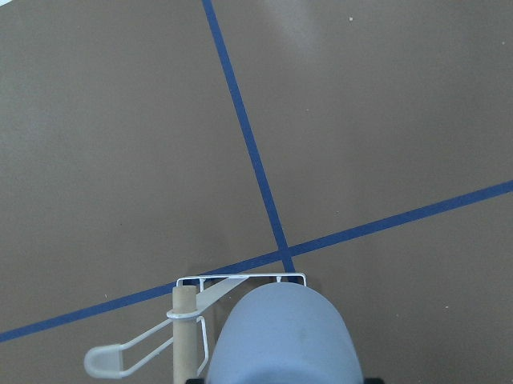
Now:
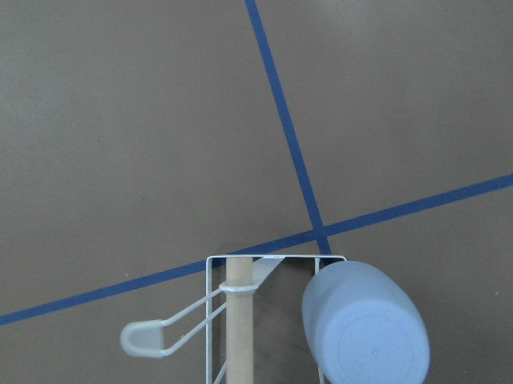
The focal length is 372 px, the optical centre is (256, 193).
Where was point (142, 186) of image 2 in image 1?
[120, 212]
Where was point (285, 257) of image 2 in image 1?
[249, 276]
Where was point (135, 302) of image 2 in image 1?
[114, 322]
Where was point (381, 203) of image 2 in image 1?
[340, 225]
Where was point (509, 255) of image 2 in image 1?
[456, 271]
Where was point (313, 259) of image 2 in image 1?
[275, 277]
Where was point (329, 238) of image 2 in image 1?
[293, 257]
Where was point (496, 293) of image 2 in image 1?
[446, 307]
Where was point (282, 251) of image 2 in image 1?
[250, 271]
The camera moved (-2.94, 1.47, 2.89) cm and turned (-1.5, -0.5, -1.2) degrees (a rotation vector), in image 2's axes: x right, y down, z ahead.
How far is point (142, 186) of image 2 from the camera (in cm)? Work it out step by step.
In image 1: (120, 212)
Lens distortion: small
Corrected for the turn = (120, 212) rotated by (1.5, 0.5, 1.2) degrees = (124, 199)
Parallax in x = 124 - 142 = -18 px
Pixels from centre = 124 - 256 = -132 px
Depth = (focal length · move right - pixels from centre · move ahead) / parallax = (372 · (-2.94) - (-132) · 2.89) / (-18) = (-1093.68 - (-381.48)) / (-18) = -712.2 / (-18) = 39.6 cm
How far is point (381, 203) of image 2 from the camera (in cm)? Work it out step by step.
In image 1: (340, 225)
Lens distortion: small
Corrected for the turn = (340, 225) rotated by (1.5, 0.5, 1.2) degrees = (343, 217)
Parallax in x = 343 - 381 = -38 px
Pixels from centre = 343 - 256 = 87 px
Depth = (focal length · move right - pixels from centre · move ahead) / parallax = (372 · (-2.94) - 87 · 2.89) / (-38) = (-1093.68 - 251.43) / (-38) = -1345.11 / (-38) = 35.4 cm
